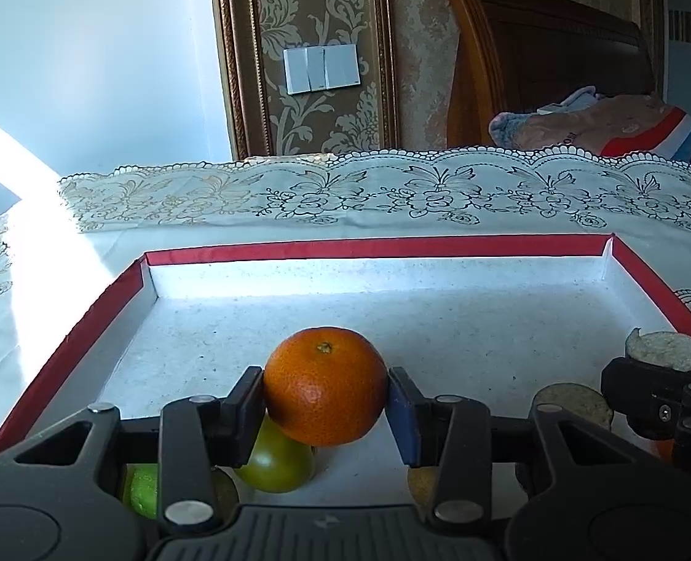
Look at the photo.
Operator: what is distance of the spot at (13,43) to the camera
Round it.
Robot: 54 centimetres
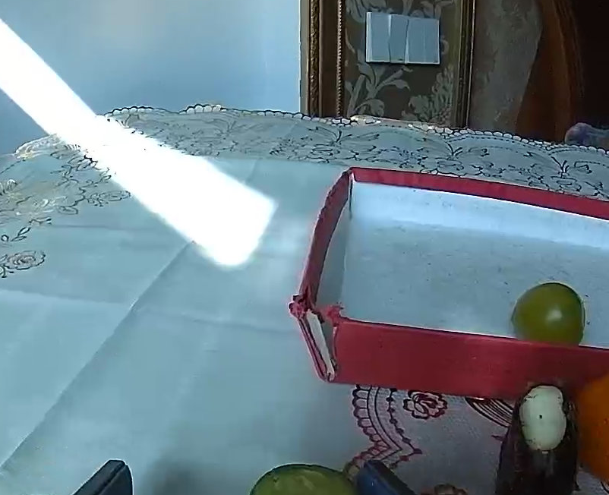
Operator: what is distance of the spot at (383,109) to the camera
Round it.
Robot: 100 centimetres
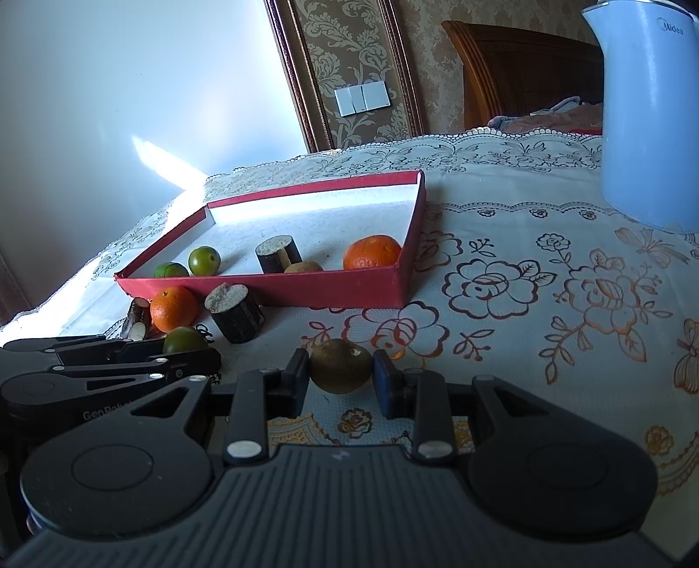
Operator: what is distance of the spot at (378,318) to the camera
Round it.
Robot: 21 centimetres
